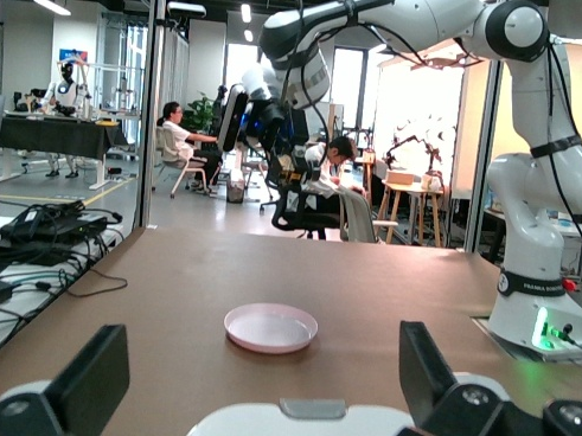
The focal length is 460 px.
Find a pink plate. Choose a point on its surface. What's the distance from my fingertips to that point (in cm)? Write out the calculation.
Where the fingertips would meet: pixel (266, 330), depth: about 16.4 cm
Pink plate: pixel (266, 328), depth: about 90.7 cm
Forward = object depth - fingertip depth = 90.7 - 16.4 = 74.3 cm
Right of the fingertips: about -4.8 cm
Down from the fingertips: about 27.8 cm
Distance = sqrt(forward^2 + right^2 + down^2) = sqrt(74.3^2 + (-4.8)^2 + 27.8^2) = 79.5 cm
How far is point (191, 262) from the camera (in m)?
1.284
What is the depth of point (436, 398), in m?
0.112
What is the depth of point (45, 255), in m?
1.174
